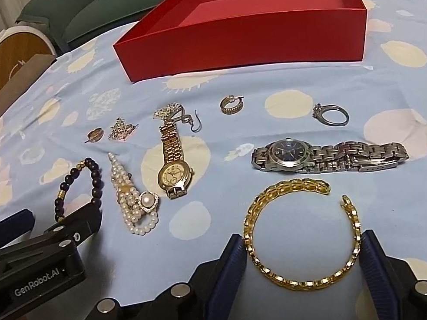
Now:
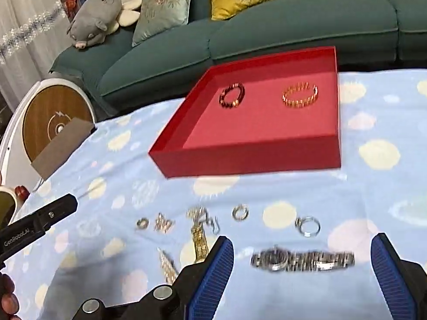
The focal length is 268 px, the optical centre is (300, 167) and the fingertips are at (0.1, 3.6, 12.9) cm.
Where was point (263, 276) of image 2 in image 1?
[272, 179]
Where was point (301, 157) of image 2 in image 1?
[313, 42]
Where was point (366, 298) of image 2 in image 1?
out of view
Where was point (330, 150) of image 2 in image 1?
[353, 33]
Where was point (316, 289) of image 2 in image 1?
[357, 196]
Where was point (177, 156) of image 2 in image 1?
[148, 48]
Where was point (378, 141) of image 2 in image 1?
[400, 42]
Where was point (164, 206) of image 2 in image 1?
[126, 110]
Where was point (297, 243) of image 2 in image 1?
[319, 134]
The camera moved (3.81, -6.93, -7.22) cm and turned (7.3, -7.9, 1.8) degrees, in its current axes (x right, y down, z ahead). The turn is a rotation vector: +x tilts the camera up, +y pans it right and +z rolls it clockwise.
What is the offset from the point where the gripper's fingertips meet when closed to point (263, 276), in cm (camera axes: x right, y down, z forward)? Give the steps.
Same point in image 1: (272, 179)
Lens distortion: too large to triangulate
Depth by eye: about 22.1 cm
Right of the camera: about -3.3 cm
Down from the camera: about 9.6 cm
From the fingertips = (right, down, depth) - fingertips = (-3.3, 9.6, 22.1) - (0.1, 3.6, 12.9) = (-3.4, 6.0, 9.2) cm
Between the fingers? no
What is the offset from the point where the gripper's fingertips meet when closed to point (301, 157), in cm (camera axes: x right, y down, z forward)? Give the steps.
Same point in image 1: (313, 42)
Lens distortion: too large to triangulate
Depth by eye: about 28.3 cm
Right of the camera = (x - centre x) * depth / focal length = (301 - 300) * 28.3 / 268 = 0.1 cm
Down from the camera = (y - centre y) * depth / focal length = (157 - 167) * 28.3 / 268 = -1.1 cm
From the fingertips = (right, down, depth) - fingertips = (0.1, -1.1, 28.3) - (0.1, 3.6, 12.9) = (0.0, -4.7, 15.4) cm
Between the fingers? no
